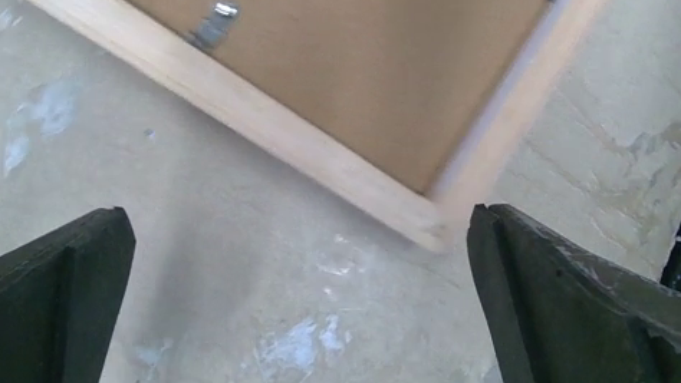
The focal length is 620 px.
What's the fingertip-to-target distance if the target is the small metal clip at column 207, row 38, in centimeters?
About 8.5 cm

